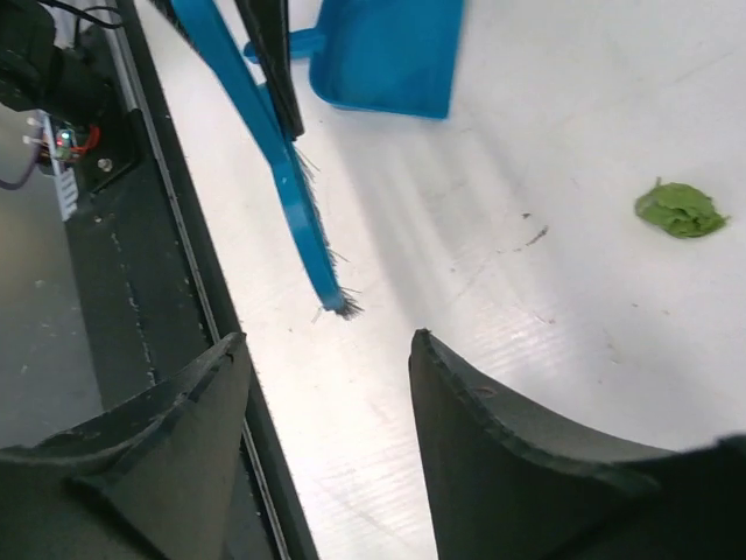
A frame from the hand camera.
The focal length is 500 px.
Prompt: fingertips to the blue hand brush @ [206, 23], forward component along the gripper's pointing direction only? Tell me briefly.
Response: The blue hand brush @ [206, 23]: 0.105 metres.

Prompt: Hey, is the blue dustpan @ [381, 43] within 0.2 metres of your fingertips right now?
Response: no

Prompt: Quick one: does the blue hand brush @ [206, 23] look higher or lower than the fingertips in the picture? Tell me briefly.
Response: The blue hand brush @ [206, 23] is higher in the picture.

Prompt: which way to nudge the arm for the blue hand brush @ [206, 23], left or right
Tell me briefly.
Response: Looks like left.

